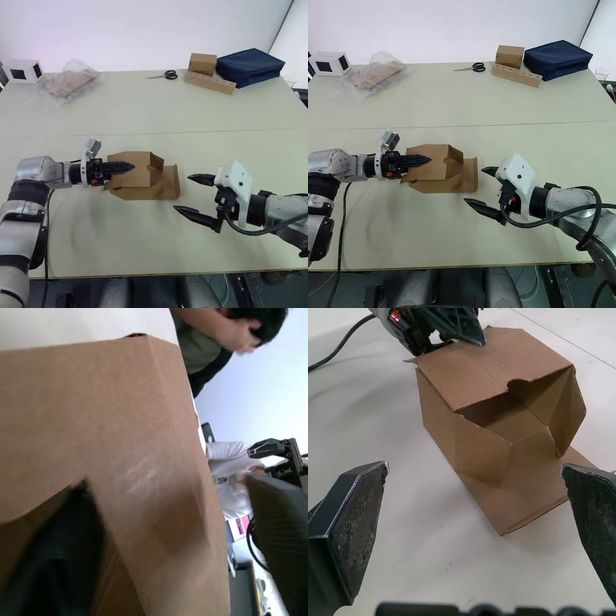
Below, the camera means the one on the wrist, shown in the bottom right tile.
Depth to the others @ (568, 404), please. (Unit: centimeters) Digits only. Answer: 20.3
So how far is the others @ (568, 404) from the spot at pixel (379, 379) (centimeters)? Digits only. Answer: 21.1
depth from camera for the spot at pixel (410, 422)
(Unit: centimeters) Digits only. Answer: 25.0
